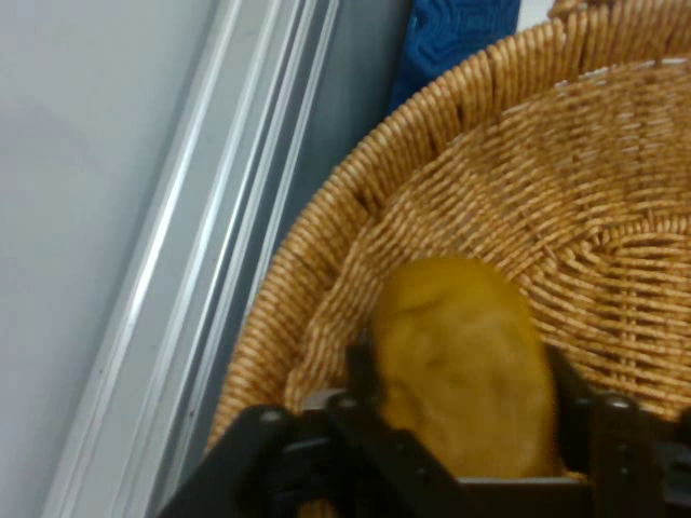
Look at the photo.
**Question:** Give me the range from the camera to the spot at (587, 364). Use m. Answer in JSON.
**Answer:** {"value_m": 0.225}

